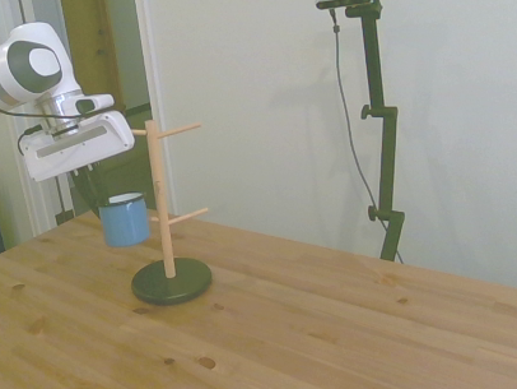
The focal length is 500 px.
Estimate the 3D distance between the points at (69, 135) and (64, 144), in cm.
1.9
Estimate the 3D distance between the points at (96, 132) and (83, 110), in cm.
4.5
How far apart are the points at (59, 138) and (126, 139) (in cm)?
12.3
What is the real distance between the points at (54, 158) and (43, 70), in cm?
17.5
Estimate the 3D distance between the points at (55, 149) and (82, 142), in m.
0.05
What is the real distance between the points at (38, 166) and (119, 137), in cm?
16.2
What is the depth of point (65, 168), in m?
0.88
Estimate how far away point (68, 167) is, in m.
0.87
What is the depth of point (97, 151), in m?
0.85
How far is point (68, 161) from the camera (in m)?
0.87
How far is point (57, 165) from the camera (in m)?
0.88
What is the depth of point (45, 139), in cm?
87.3
